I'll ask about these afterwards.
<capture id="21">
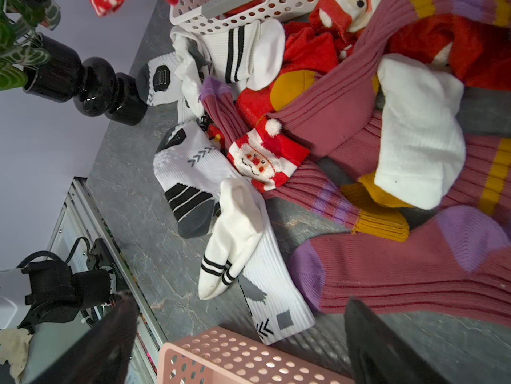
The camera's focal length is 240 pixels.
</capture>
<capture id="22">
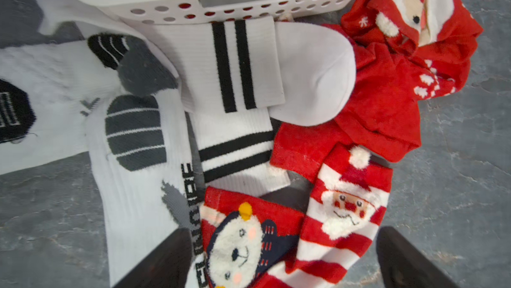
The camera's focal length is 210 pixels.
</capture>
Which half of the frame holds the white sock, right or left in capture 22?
left

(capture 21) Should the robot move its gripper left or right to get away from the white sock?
left

